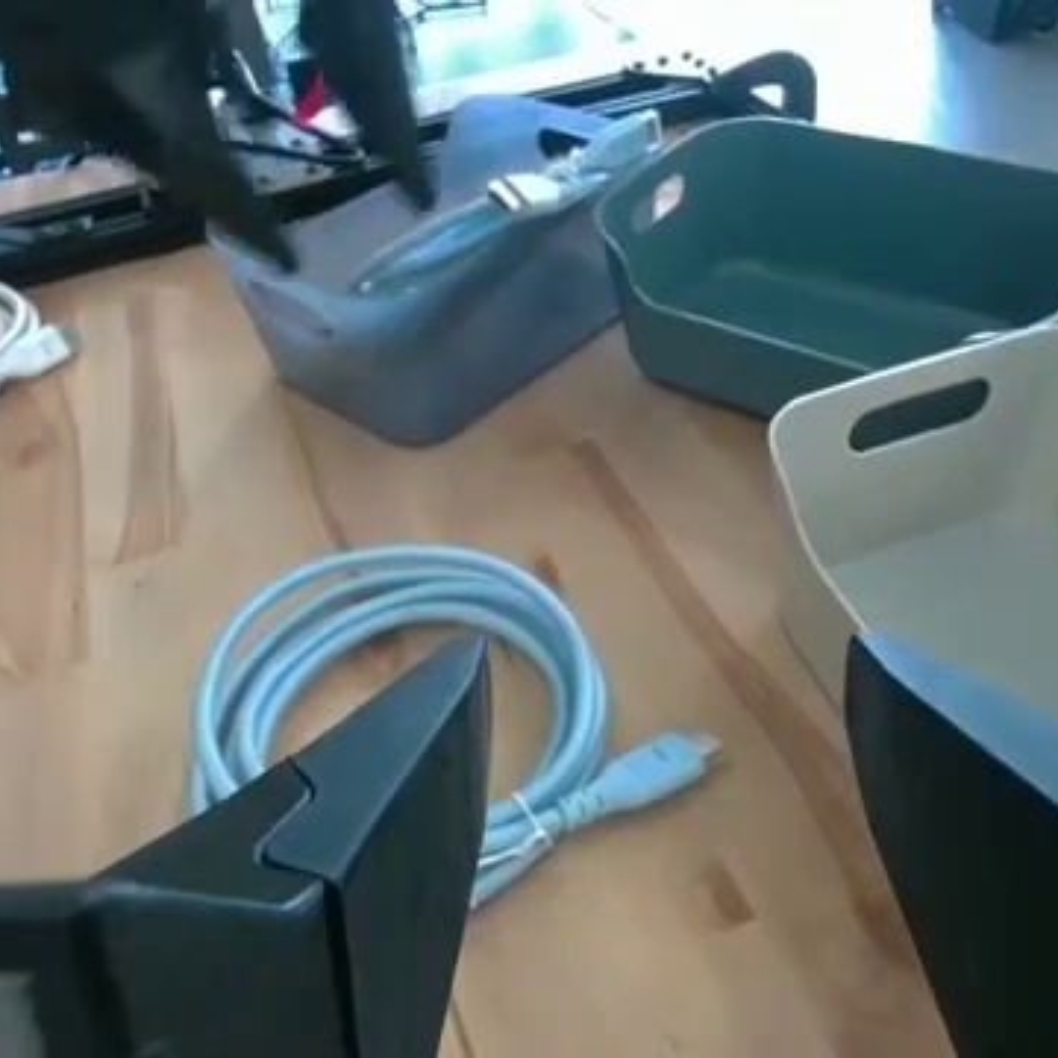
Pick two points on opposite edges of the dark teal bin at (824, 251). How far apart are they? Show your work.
Real size ~ 19.9 cm
Opposite edges: (620, 309), (1042, 171)
Size in the image = sqrt((1042 - 620)**2 + (309 - 171)**2) = 444 px
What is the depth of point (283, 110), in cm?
64.7
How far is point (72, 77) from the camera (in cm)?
21.8
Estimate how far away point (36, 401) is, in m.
0.488
